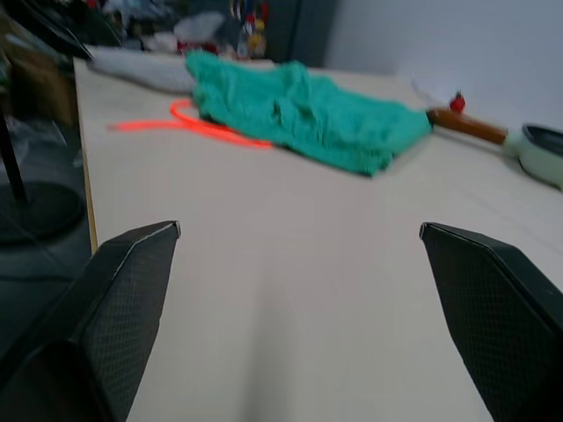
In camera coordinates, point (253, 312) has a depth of 198 millimetres.
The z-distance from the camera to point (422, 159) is 452 millimetres.
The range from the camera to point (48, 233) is 918 millimetres.
